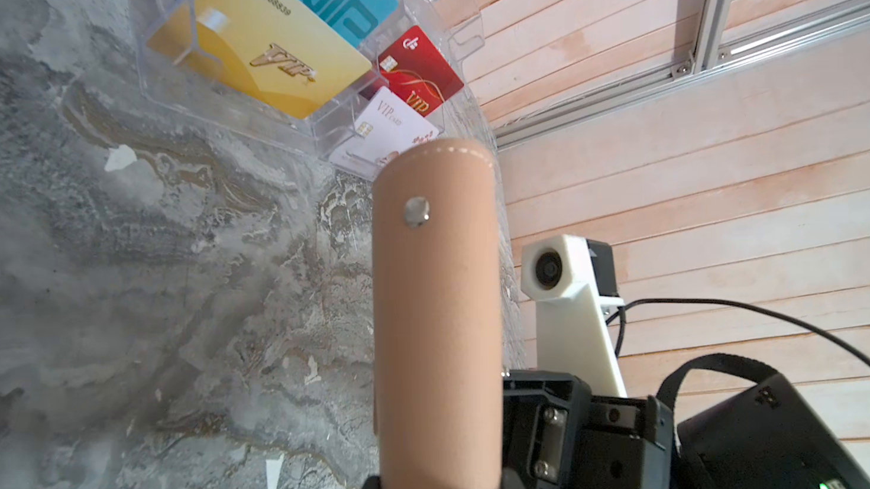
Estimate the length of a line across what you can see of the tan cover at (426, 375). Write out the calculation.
Physical span ≈ 2.7 cm
Edges: (375, 376), (500, 374)
Apparent span = sqrt((500 - 375)^2 + (376 - 374)^2) = 125 px
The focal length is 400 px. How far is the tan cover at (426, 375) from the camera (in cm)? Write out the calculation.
Distance from the camera = focal length * physical span / apparent span = 400 * 2.7 / 125 = 8.6 cm
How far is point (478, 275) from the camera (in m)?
0.083
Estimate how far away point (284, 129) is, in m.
0.220
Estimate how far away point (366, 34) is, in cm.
21.6
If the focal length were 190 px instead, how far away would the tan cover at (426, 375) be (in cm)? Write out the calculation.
Distance from the camera = focal length * physical span / apparent span = 190 * 2.7 / 125 = 4.1 cm
